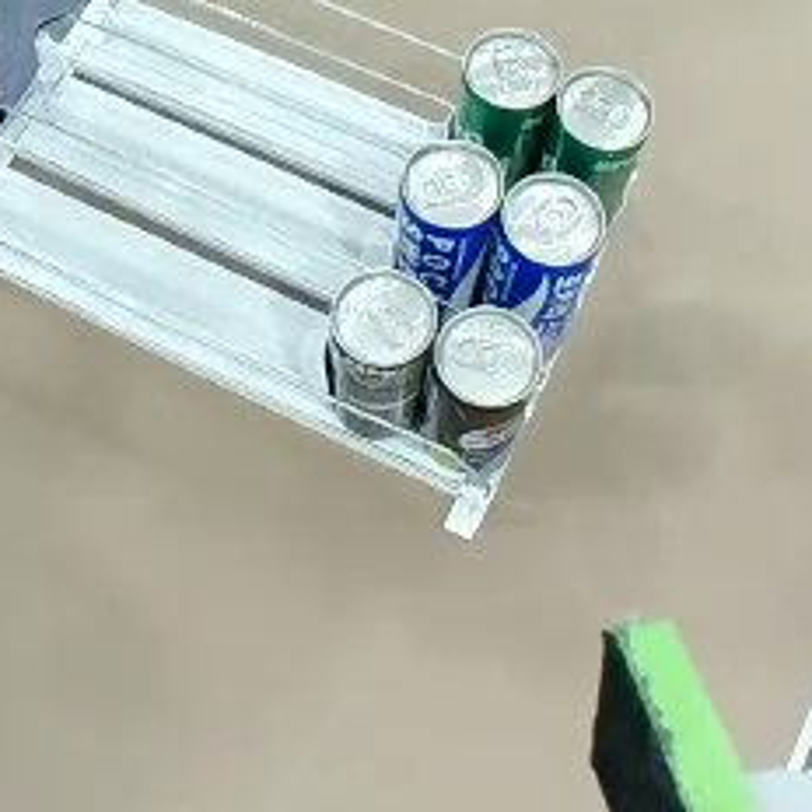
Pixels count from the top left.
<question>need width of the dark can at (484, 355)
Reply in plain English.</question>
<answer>It's about 0.049 m across.</answer>
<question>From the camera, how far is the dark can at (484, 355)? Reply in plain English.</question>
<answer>The camera is 0.592 m from the dark can at (484, 355).</answer>
